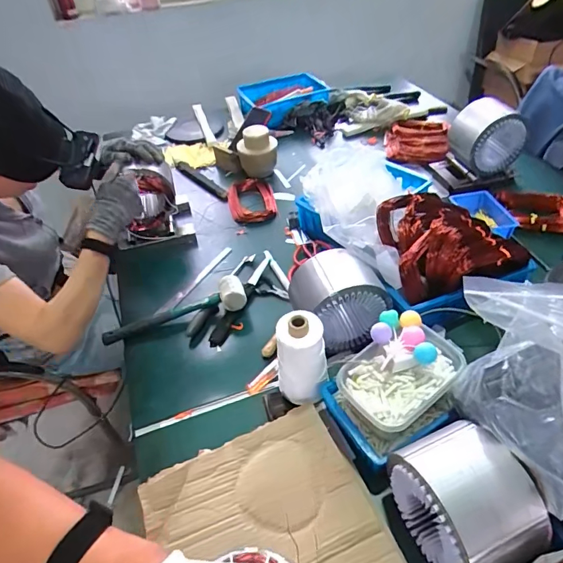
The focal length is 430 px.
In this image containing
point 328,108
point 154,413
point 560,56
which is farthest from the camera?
point 560,56

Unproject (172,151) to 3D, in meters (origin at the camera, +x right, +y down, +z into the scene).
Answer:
(-0.350, -0.420, 1.375)

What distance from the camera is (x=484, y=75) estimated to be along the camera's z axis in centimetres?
225.2

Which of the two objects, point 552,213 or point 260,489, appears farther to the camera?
point 552,213

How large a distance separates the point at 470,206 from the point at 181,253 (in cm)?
71.1

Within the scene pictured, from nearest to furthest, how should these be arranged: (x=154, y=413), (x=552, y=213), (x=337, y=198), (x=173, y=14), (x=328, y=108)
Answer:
(x=154, y=413)
(x=337, y=198)
(x=552, y=213)
(x=328, y=108)
(x=173, y=14)

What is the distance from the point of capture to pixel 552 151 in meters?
1.249

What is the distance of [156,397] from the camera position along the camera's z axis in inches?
29.52

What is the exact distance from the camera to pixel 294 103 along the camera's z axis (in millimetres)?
1430

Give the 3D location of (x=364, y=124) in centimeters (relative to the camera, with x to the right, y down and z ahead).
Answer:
(27.7, -52.0, 141.6)

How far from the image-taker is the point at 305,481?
0.608 m

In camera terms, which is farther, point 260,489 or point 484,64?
point 484,64

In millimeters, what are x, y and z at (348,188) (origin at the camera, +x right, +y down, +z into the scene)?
(141, -197, 903)

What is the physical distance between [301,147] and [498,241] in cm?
79.9

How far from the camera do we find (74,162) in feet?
2.352

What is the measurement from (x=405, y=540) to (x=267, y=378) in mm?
313

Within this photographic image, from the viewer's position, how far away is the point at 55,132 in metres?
0.687

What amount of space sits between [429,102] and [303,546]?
150.1 centimetres

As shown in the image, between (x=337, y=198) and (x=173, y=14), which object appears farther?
(x=173, y=14)

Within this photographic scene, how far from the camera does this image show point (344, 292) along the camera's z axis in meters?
0.676

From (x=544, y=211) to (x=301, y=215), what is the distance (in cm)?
58.4

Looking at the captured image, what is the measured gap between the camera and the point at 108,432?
119.2 centimetres

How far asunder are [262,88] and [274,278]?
0.853 m
